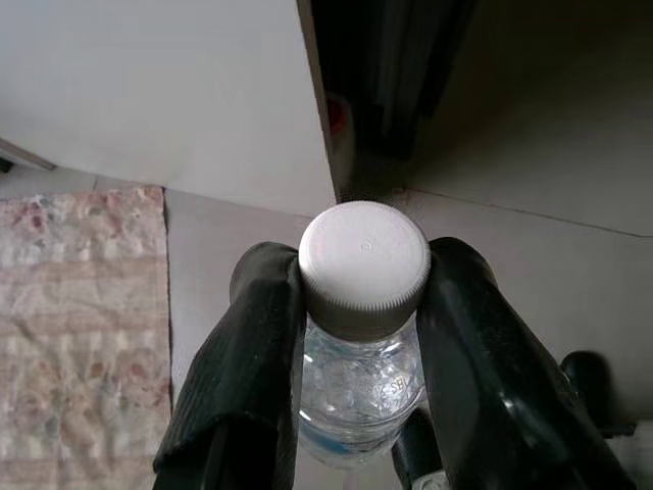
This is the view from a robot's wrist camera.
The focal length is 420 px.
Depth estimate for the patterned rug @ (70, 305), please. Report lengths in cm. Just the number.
77.2
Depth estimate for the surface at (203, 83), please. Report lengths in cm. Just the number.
30.7
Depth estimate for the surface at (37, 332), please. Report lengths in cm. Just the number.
76.8
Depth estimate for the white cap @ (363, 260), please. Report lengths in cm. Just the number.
8.4
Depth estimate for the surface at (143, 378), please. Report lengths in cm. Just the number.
73.7
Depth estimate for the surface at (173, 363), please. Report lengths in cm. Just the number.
73.7
